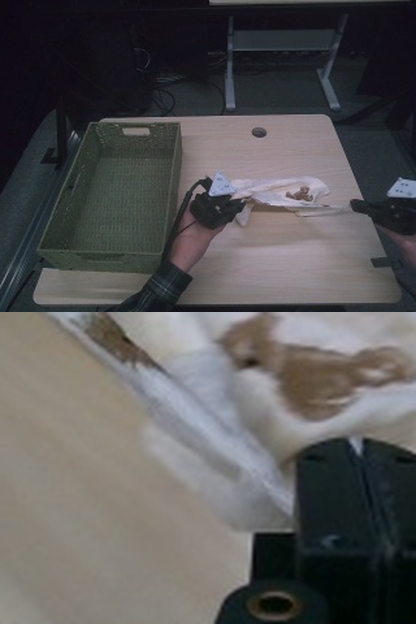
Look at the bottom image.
Q: Camera distance of the cloth at [376, 366]?
A: The depth of the cloth at [376, 366] is 251 mm.
Q: What's the distance to point [323, 379] from the camera position?
A: Point [323, 379] is at a depth of 249 mm.
Q: How far away does point [136, 417] sit from the point where this was shot?
A: The distance between the lens and point [136, 417] is 248 mm.
Q: Depth reading at point [83, 502]?
A: The image puts point [83, 502] at a depth of 230 mm.
Q: depth of point [4, 347]
A: Point [4, 347] sits 274 mm from the camera.
Q: Depth check: which is nearer the camera, point [279, 591] or point [108, 407]?
A: Of point [279, 591] and point [108, 407], the shallower in depth is point [279, 591].
Q: What's the 3D distance point [108, 407] to the cloth at [376, 366]?
A: Going straight from point [108, 407] to the cloth at [376, 366] covers 100 mm.
Q: Please give distance of point [4, 347] from point [136, 417].
A: A straight line from point [4, 347] to point [136, 417] would be 66 mm long.
